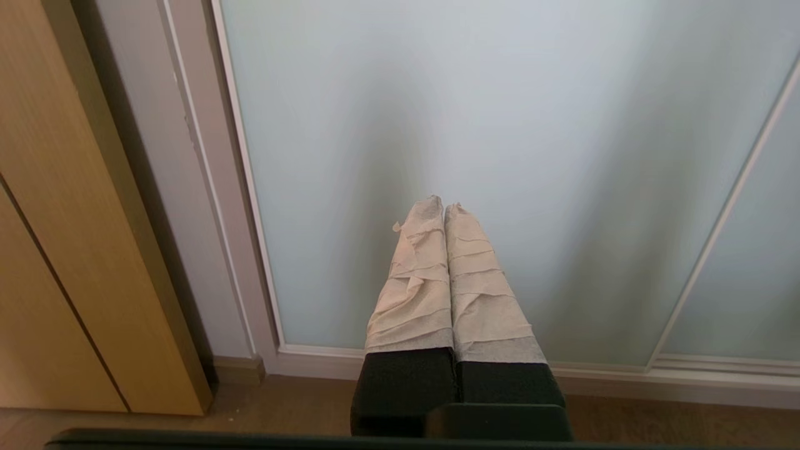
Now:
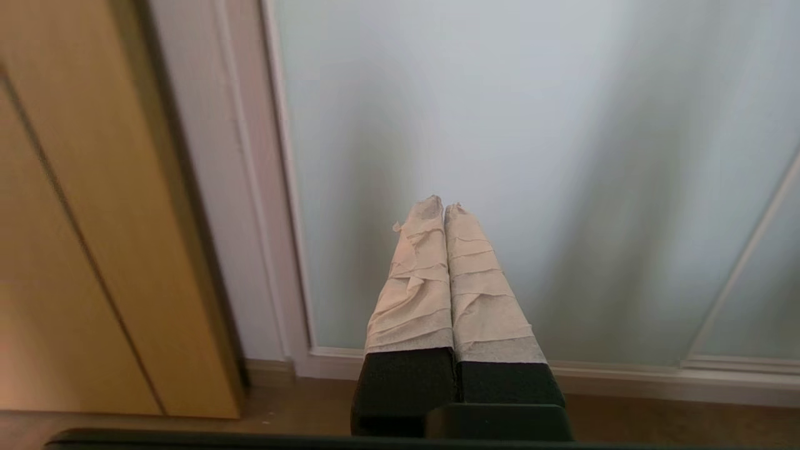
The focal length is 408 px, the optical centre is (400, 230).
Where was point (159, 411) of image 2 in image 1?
[124, 408]
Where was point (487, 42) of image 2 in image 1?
[432, 35]
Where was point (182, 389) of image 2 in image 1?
[146, 385]
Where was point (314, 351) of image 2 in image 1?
[282, 349]
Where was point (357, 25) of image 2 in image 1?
[301, 19]
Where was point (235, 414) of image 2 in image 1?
[199, 410]
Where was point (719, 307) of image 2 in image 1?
[684, 306]
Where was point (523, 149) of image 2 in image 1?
[475, 143]
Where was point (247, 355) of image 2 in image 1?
[214, 352]
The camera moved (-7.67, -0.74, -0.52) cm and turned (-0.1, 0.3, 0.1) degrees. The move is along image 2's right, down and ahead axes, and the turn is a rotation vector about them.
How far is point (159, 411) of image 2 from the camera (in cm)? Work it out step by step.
Match in image 1: (124, 408)
Lens distortion: small
Corrected for the turn = (124, 408) rotated by (0.1, -0.3, -0.1) degrees = (121, 408)
Parallax in x = 121 - 159 = -38 px
Pixels from centre = 121 - 400 = -279 px
Depth = (focal length × move right - pixels from centre × move ahead) / parallax = (408 × (-7.67) - (-279) × (-0.52)) / (-38) = (-3129.36 - 145.08) / (-38) = -3274.44 / (-38) = 86.2 cm
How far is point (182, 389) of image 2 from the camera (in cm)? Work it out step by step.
Match in image 1: (146, 385)
Lens distortion: small
Corrected for the turn = (146, 385) rotated by (0.1, -0.3, -0.1) degrees = (143, 385)
Parallax in x = 143 - 182 = -39 px
Pixels from centre = 143 - 400 = -257 px
Depth = (focal length × move right - pixels from centre × move ahead) / parallax = (408 × (-7.67) - (-257) × (-0.52)) / (-39) = (-3129.36 - 133.64) / (-39) = -3263 / (-39) = 83.7 cm
